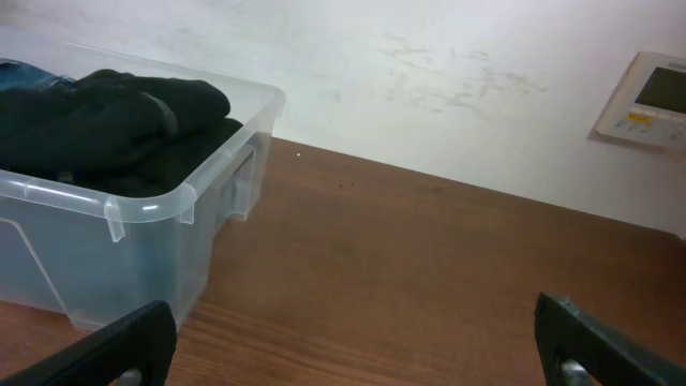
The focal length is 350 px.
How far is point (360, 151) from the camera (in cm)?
63.5
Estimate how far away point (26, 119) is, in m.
0.217
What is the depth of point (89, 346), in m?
0.066
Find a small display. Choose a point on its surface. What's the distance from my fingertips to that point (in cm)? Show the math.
Where the fingertips would meet: at (339, 319), depth ≈ 9.5 cm
Small display: at (662, 92), depth ≈ 49.7 cm
Forward = object depth − fingertip depth = 49.7 − 9.5 = 40.2 cm
Right of the fingertips ≈ 46.6 cm
Down from the fingertips ≈ -17.8 cm
Straight-line distance = √(forward² + right² + down²) = √(40.2² + 46.6² + (-17.8)²) = 64.1 cm
